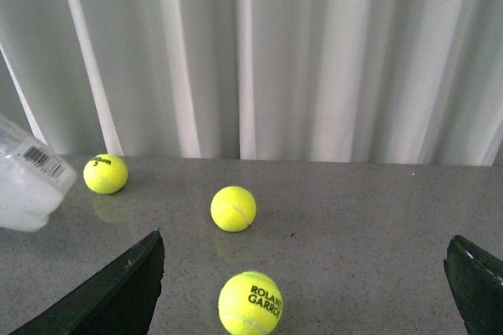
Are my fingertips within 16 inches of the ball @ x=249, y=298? Yes
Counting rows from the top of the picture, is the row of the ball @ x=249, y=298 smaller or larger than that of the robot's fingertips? Larger
